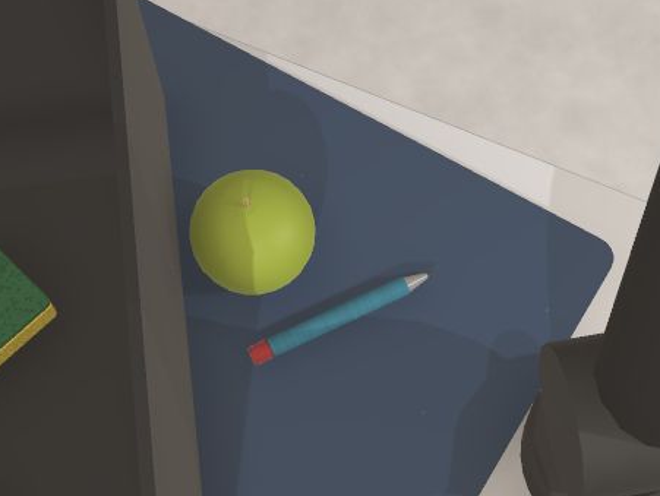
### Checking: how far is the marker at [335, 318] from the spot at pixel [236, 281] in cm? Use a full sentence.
Between the marker at [335, 318] and the spot at pixel [236, 281], the distance is 7 cm.

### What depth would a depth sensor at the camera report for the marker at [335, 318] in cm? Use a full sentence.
Relative to the camera, the marker at [335, 318] sits at a depth of 85 cm.

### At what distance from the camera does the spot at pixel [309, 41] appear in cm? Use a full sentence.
The scene depth at the spot at pixel [309, 41] is 177 cm.

